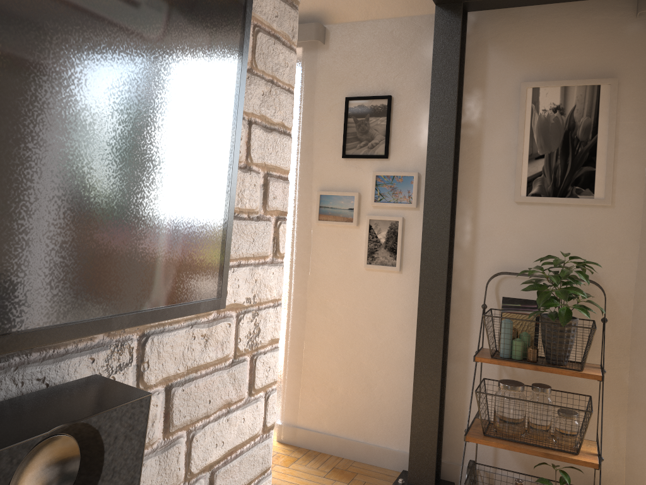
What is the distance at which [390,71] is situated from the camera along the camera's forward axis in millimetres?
2984

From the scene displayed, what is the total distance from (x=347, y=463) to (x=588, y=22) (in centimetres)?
249

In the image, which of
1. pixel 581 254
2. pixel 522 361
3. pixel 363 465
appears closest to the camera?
pixel 522 361

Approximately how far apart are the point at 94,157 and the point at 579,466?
2.76 meters

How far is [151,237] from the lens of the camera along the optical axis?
0.55 meters

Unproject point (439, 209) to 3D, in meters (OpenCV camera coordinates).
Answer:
(0.56, -0.04, 2.68)

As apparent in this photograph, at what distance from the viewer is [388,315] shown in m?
2.95

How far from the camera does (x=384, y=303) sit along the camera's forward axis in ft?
9.72

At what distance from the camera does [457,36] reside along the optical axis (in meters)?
2.67

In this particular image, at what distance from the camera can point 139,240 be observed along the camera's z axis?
534 millimetres

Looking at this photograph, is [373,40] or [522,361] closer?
[522,361]

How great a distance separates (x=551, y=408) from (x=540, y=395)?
0.07 metres

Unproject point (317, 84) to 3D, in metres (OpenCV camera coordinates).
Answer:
(-0.03, -0.76, 3.16)

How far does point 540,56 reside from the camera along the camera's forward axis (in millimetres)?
2675

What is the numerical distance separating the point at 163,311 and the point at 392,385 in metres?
2.54

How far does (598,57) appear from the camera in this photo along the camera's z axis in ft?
8.43

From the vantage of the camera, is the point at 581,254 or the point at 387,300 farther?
the point at 387,300

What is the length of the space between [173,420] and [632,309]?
2376 mm

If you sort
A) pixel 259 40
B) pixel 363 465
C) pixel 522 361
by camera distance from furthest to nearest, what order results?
pixel 363 465 > pixel 522 361 > pixel 259 40

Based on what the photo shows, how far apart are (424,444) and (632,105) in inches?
72.3

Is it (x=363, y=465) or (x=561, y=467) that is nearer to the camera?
(x=561, y=467)

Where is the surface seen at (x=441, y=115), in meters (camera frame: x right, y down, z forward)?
(0.57, -0.50, 2.69)

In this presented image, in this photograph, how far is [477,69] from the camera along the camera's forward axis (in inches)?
110
